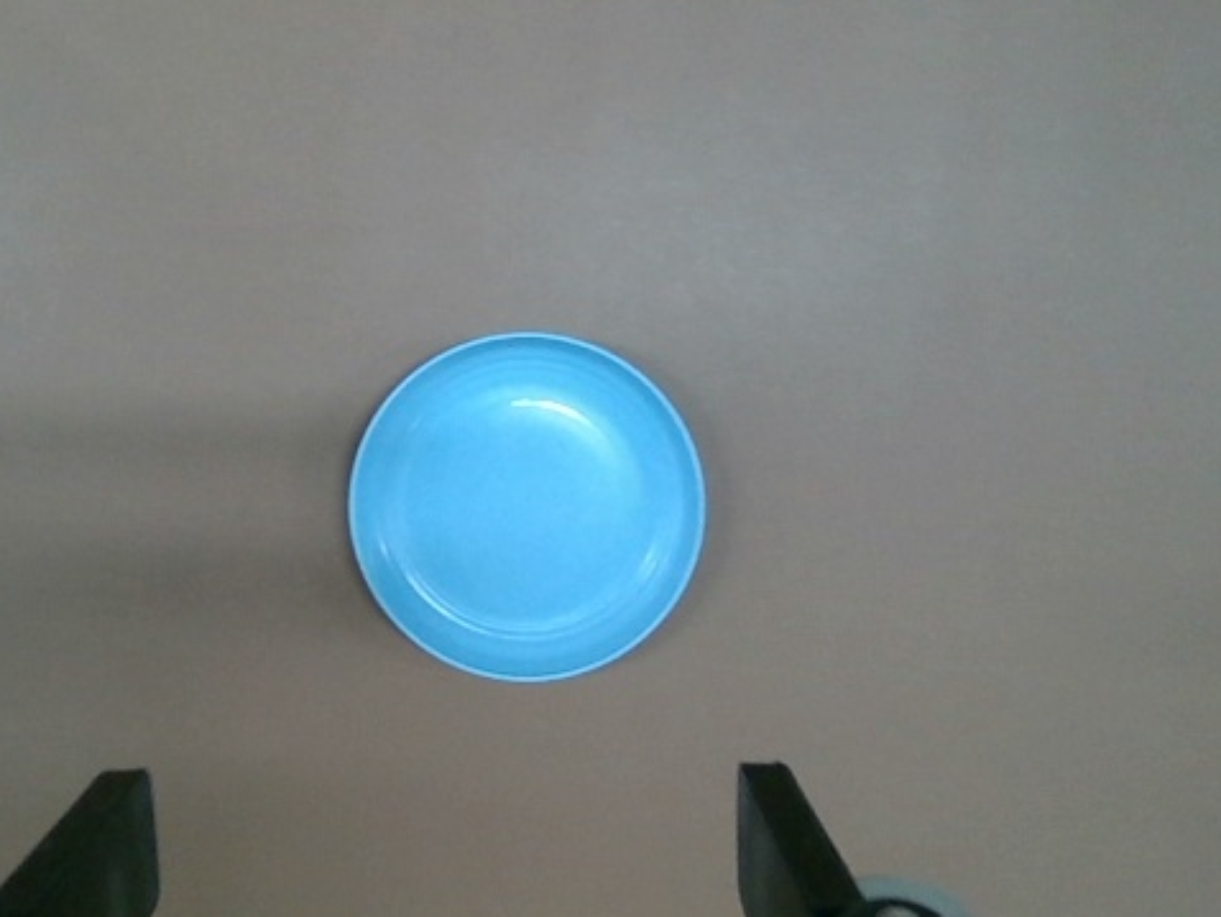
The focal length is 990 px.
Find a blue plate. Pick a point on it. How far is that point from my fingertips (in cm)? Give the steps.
Where the fingertips would meet: at (448, 780), depth ≈ 16.4 cm
Blue plate: at (527, 494), depth ≈ 57.0 cm
Forward = object depth - fingertip depth = 57.0 - 16.4 = 40.6 cm
Right of the fingertips ≈ 1.9 cm
Down from the fingertips ≈ -1.7 cm
Total distance = √(forward² + right² + down²) = √(40.6² + 1.9² + (-1.7)²) = 40.7 cm
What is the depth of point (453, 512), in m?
0.570
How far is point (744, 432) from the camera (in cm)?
56.8
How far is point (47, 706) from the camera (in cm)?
58.9
